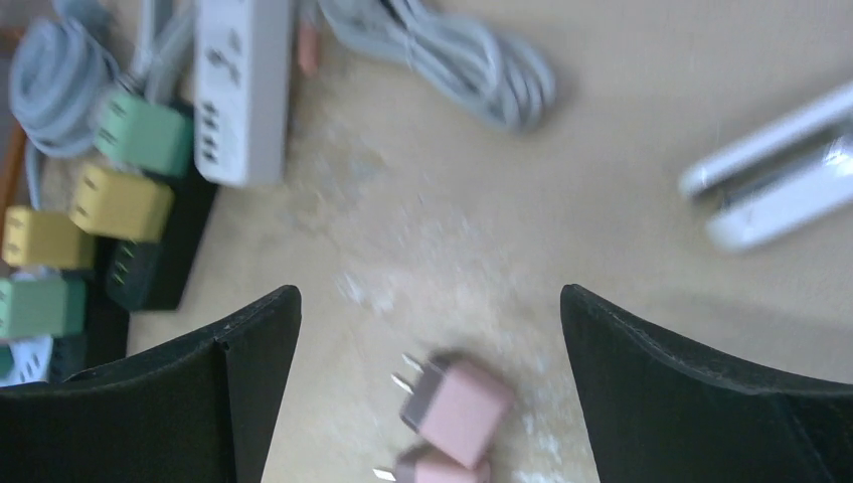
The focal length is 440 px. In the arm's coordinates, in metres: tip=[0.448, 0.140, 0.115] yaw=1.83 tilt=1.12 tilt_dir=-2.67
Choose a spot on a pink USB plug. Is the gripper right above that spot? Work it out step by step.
Pink USB plug: at (457, 407)
Where the gripper would land: (503, 306)
Offset right in the image ≈ -0.018 m
Offset up in the image ≈ -0.050 m
Image right, in the arm's axes = (cos(yaw), sin(yaw)) = (cos(1.83), sin(1.83)) = (-0.256, 0.967)
Image up, in the arm's axes = (-sin(yaw), cos(yaw)) = (-0.967, -0.256)
Move = offset right × image right + offset up × image up = -0.018 × (-0.256, 0.967) + (-0.050) × (-0.967, -0.256) = (0.053, -0.005) m
Target = tip + move = (0.448, 0.140) + (0.053, -0.005) = (0.501, 0.135) m
Length of the move = √(0.053² + (-0.005)²) = 0.053 m
Lined up (within 0.02 m)? 0.053 ≥ 0.02, so no
